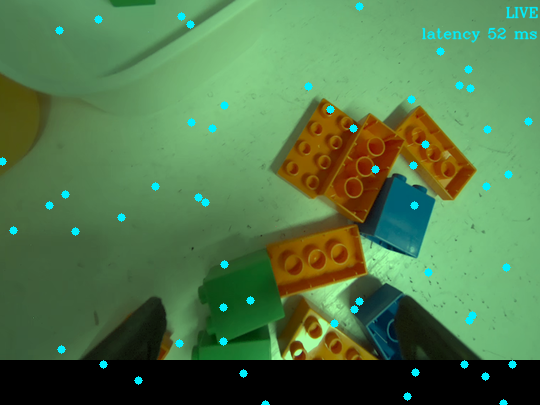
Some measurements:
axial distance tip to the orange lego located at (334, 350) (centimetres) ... 2.3
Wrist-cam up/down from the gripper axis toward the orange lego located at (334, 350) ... down
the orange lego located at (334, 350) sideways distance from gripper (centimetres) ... 3.4 to the right
